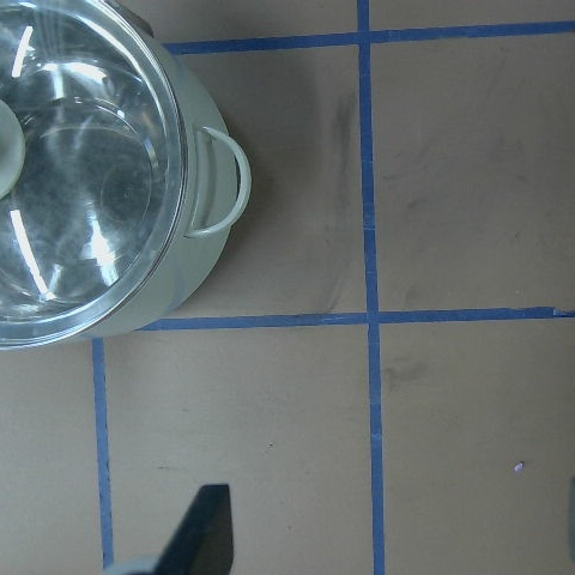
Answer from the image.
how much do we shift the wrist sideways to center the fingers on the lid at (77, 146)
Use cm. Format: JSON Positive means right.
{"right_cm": -21.8}

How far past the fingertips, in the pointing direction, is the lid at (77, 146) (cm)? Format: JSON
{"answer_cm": 26.3}

